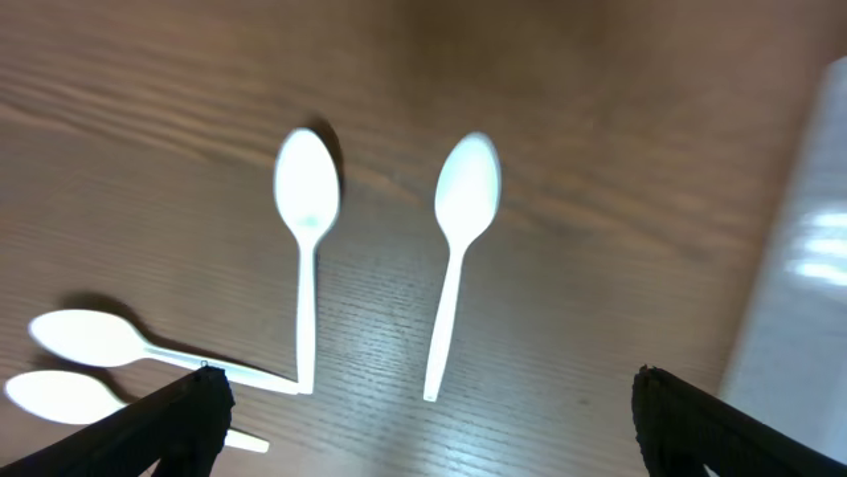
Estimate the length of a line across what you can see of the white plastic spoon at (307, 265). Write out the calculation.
Physical span ≈ 16.9 cm
Edge pixels: (307, 130), (307, 392)
Span in pixels = 392 − 130 = 262 px
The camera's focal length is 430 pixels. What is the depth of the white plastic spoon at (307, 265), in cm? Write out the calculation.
Depth = focal length × physical span / span in pixels = 430 × 16.9 / 262 = 27.7 cm
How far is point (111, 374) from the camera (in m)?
0.289
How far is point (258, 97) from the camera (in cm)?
25.6
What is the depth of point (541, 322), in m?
0.270
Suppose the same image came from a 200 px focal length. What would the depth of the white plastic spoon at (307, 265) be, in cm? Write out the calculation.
Depth = focal length × physical span / span in pixels = 200 × 16.9 / 262 = 12.9 cm
